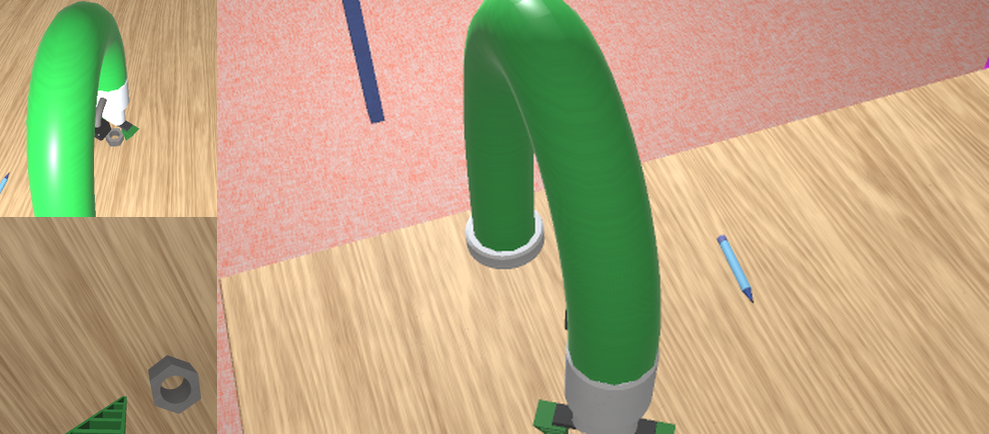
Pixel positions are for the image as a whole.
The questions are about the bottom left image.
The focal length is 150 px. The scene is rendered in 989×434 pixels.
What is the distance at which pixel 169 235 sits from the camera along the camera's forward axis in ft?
0.382

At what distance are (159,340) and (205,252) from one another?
0.082 metres

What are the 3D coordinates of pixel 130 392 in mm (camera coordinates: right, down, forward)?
(22, 65, 146)

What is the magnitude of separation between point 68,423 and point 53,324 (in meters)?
0.101

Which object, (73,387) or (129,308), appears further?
(73,387)

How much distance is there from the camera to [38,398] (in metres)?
0.166

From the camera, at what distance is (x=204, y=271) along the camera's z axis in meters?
0.115

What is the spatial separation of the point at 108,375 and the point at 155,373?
4.6 cm

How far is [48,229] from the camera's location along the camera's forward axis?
5.31 inches

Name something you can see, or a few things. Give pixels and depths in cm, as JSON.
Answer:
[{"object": "nut", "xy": [179, 393], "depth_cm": 12.7}]

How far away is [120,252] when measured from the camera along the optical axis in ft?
0.414

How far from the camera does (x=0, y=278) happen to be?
5.92 inches

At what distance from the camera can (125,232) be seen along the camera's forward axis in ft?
0.404

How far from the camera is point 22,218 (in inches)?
5.42

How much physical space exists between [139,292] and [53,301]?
7.5cm

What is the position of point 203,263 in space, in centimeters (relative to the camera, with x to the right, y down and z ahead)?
(7.8, -5.1, 11.4)
